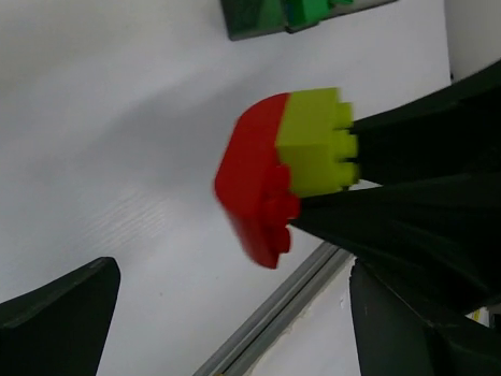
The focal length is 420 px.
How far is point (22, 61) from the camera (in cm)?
23.7
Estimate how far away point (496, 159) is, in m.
0.172
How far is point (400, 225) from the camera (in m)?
0.155
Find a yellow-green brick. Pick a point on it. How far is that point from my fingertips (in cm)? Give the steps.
Where the fingertips would meet: at (224, 270), depth ≈ 14.9 cm
Yellow-green brick: at (314, 143), depth ≈ 14.7 cm
Forward = object depth - fingertip depth = 14.7 - 14.9 = -0.2 cm
Right of the fingertips ≈ 3.1 cm
Down from the fingertips ≈ -4.4 cm
Total distance = sqrt(forward^2 + right^2 + down^2) = sqrt((-0.2)^2 + 3.1^2 + (-4.4)^2) = 5.4 cm
